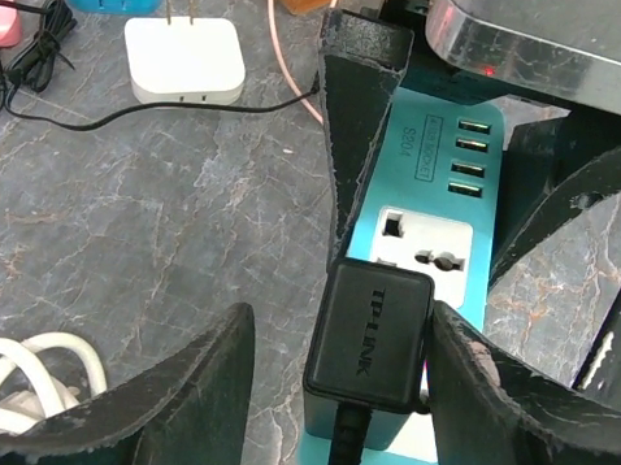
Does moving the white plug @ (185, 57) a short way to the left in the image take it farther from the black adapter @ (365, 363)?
Yes.
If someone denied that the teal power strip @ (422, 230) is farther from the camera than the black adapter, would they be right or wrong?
Wrong.
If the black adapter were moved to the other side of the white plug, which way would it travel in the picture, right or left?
Left.
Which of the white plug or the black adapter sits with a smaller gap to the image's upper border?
The white plug.
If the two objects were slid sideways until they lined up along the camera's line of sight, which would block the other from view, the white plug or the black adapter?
The black adapter.
